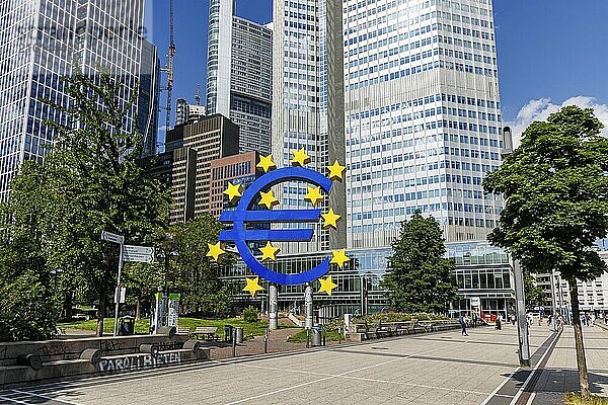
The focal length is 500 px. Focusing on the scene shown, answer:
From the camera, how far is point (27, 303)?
60.4 ft

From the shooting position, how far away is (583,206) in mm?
11812

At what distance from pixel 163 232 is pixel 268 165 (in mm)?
9581

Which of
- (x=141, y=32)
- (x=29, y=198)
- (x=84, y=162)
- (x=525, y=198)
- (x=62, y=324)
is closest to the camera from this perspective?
(x=525, y=198)

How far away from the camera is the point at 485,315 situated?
7925cm

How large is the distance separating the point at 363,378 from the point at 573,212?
8.34 meters

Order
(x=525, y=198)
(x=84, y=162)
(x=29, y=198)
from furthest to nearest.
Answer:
(x=29, y=198), (x=84, y=162), (x=525, y=198)

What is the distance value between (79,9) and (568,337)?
71.5 meters

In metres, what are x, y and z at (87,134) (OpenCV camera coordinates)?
(-10.55, -3.34, 24.56)

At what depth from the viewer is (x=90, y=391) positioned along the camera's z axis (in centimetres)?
1308

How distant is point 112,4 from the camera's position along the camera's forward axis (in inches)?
1468

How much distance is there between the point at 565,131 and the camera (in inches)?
512

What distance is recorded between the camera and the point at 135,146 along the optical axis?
2541 cm

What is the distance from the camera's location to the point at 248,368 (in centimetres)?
1856

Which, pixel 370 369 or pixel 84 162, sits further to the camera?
pixel 84 162

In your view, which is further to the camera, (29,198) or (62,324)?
(62,324)

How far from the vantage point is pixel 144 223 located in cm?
2420

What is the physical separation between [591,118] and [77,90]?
22074 mm

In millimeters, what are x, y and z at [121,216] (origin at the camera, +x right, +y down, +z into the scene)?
(-8781, 657, 24172)

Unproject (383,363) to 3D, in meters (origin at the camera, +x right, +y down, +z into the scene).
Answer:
(3.22, 6.54, 20.36)

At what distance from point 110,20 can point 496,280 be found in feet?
225

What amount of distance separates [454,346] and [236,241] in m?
17.4

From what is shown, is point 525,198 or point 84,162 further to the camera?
point 84,162
